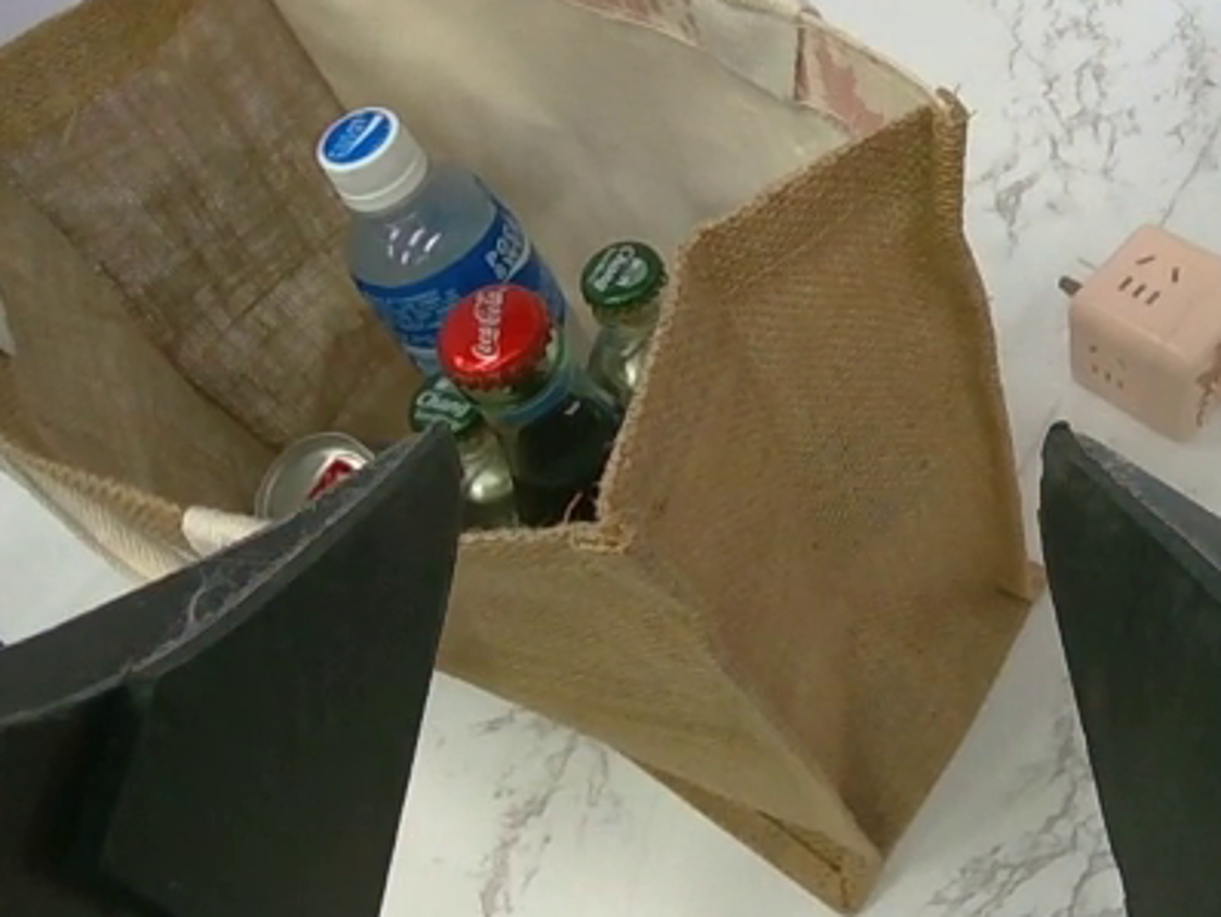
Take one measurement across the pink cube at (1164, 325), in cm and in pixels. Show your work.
Real size ≈ 7.0 cm
Edge pixels: (1118, 403), (1208, 254)
Apparent size = sqrt((1208 - 1118)^2 + (403 - 254)^2) = 174 px
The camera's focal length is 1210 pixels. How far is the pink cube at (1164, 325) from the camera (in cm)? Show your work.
Distance = focal length * real size / apparent size = 1210 * 7.0 / 174 = 48.7 cm
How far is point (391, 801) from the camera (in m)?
0.121
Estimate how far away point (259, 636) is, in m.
0.090
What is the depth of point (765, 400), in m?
0.293
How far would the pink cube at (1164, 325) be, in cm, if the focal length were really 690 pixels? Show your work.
Distance = focal length * real size / apparent size = 690 * 7.0 / 174 = 27.8 cm
